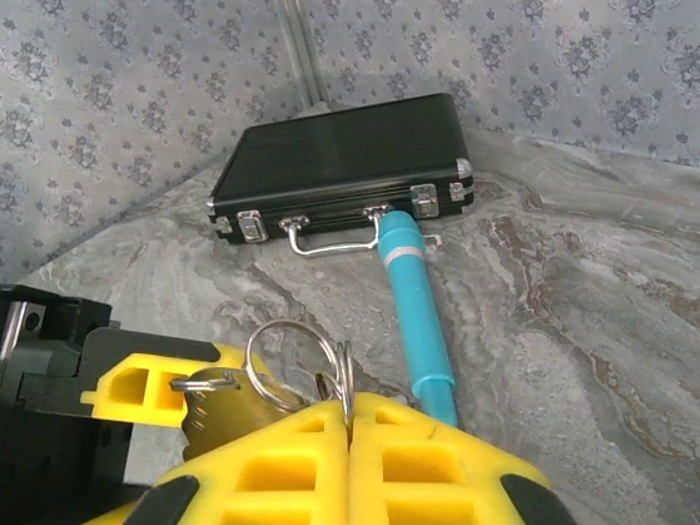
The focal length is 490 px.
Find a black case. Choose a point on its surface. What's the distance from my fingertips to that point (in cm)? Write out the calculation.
Where the fingertips would meet: at (349, 422), depth ≈ 9.3 cm
Black case: at (329, 167), depth ≈ 55.7 cm
Ahead = object depth − fingertip depth = 55.7 − 9.3 = 46.4 cm
Right of the fingertips ≈ -1.7 cm
Down from the fingertips ≈ -11.5 cm
Total distance = √(ahead² + right² + down²) = √(46.4² + (-1.7)² + (-11.5)²) = 47.8 cm
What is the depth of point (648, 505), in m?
0.280
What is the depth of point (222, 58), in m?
0.795
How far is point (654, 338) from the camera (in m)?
0.364
